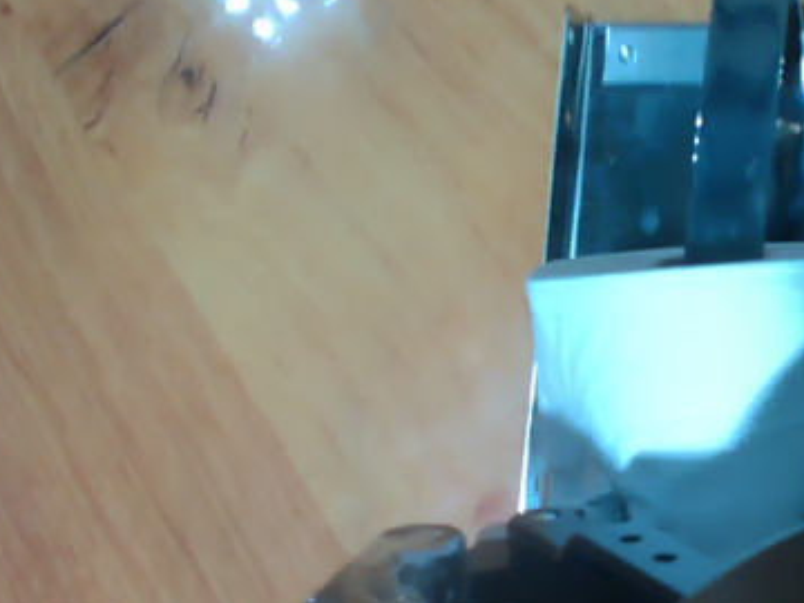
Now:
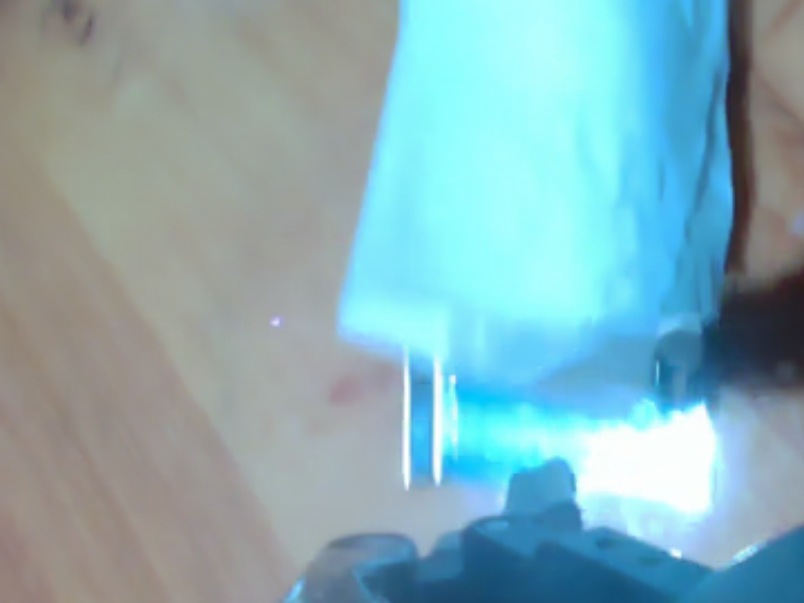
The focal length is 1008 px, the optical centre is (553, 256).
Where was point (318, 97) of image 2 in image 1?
[458, 169]
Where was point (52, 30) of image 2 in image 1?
[171, 100]
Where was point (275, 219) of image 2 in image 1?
[411, 303]
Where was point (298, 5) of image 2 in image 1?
[436, 71]
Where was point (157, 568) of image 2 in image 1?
out of view
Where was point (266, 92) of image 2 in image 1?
[401, 165]
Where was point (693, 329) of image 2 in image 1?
moved
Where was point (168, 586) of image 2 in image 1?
out of view
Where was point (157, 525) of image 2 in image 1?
out of view
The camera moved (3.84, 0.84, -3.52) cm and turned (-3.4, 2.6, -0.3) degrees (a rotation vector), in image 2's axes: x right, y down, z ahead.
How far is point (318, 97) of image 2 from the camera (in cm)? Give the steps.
In image 1: (458, 169)
Lens distortion: small
Without the rotation = (458, 169) rotated by (3.4, -2.6, 0.3) degrees = (411, 107)
Disparity in x = 411 - 318 = 93 px
Pixels from centre = 411 - 553 = -142 px
Depth = (focal length * move right - pixels from centre * move ahead) / disparity = (1008 * 3.84 - (-142) * (-3.52)) / 93 = (3870.72 - 499.84) / 93 = 3370.88 / 93 = 36.2 cm
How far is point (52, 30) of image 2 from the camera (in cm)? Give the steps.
In image 1: (171, 100)
Lens distortion: small
Without the rotation = (171, 100) rotated by (3.4, -2.6, 0.3) degrees = (114, 32)
Disparity in x = 114 - 52 = 62 px
Pixels from centre = 114 - 553 = -439 px
Depth = (focal length * move right - pixels from centre * move ahead) / disparity = (1008 * 3.84 - (-439) * (-3.52)) / 62 = (3870.72 - 1545.28) / 62 = 2325.44 / 62 = 37.5 cm
